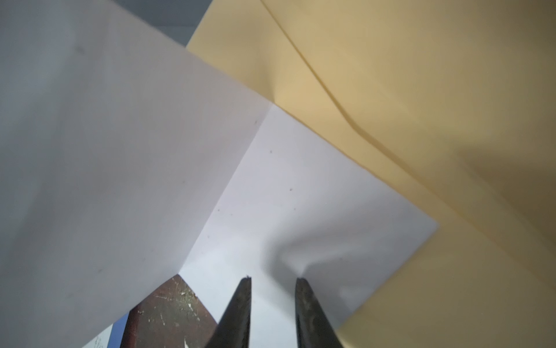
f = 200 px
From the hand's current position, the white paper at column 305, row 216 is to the right.
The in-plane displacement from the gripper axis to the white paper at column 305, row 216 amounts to 1.6 centimetres right and 2.6 centimetres up.
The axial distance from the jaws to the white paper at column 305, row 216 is 1.8 centimetres.
